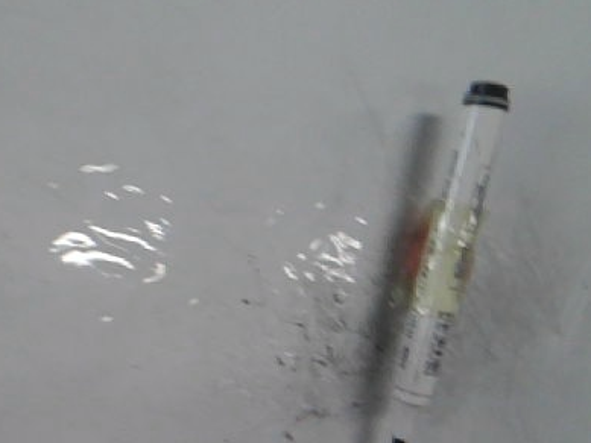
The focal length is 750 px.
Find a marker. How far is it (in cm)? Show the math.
Location: (458, 213)
Endpoints: (419, 263), (469, 274)
Apparent size = sqrt((469 - 419)^2 + (274 - 263)^2) = 51 px
Real size: about 1.8 cm
Distance = focal length * real size / apparent size = 750 * 1.8 / 51 = 26.5 cm
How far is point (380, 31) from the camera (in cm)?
26.5
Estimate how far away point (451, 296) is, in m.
0.271
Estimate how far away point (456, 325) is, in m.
0.304
